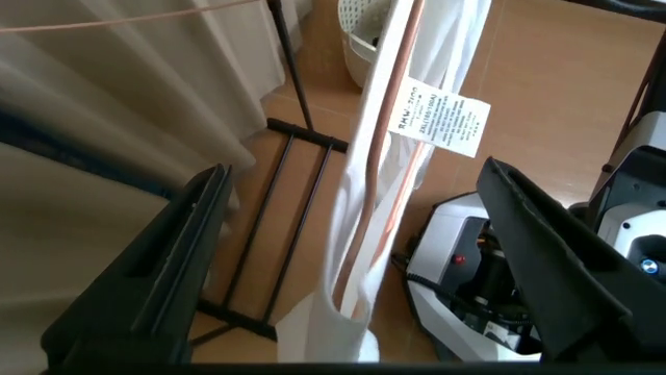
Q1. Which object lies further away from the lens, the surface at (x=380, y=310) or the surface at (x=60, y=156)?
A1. The surface at (x=380, y=310)

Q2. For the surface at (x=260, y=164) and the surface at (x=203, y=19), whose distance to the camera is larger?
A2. The surface at (x=260, y=164)

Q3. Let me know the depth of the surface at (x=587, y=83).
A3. Approx. 1.36 meters

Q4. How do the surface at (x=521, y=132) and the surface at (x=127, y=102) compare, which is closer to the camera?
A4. The surface at (x=127, y=102)

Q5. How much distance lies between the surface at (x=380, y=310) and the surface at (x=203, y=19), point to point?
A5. Approx. 1.04 meters

